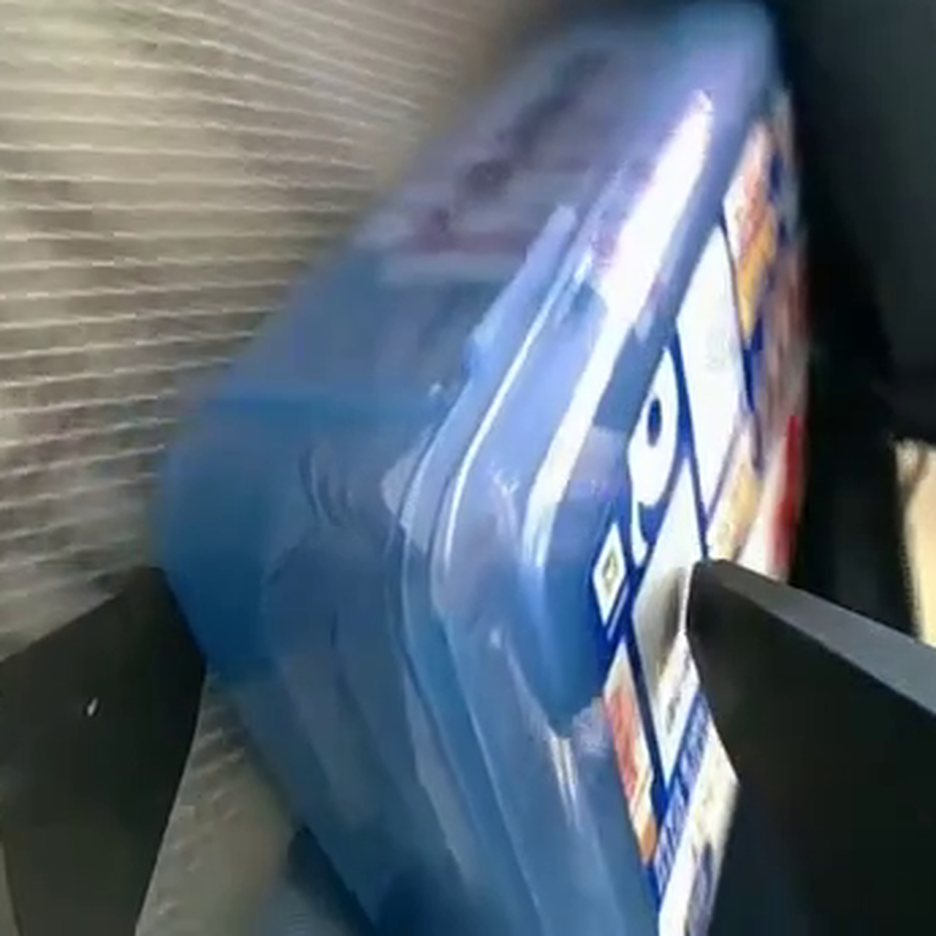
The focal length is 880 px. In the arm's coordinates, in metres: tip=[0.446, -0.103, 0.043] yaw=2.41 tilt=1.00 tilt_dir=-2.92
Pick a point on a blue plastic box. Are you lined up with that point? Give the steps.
Blue plastic box: pixel (565, 476)
Where the gripper would land if it went straight down: (457, 601)
Offset right in the picture ≈ -0.007 m, after correcting for the viewing angle (in raw pixels, the point is right of the landing spot)
Offset up in the picture ≈ 0.009 m
Picture right, in the arm's axes = (cos(yaw), sin(yaw)) = (cos(2.41), sin(2.41)) = (-0.744, 0.668)
Picture up, in the arm's axes = (-sin(yaw), cos(yaw)) = (-0.668, -0.744)
Move = offset right × picture right + offset up × picture up = -0.007 × (-0.744, 0.668) + 0.009 × (-0.668, -0.744) = (-0.001, -0.011) m
New position = tip + move = (0.446, -0.103) + (-0.001, -0.011) = (0.445, -0.114) m
Length of the move = √((-0.001)² + (-0.011)²) = 0.011 m
Lined up (within 0.02 m)? 0.011 < 0.02, so yes
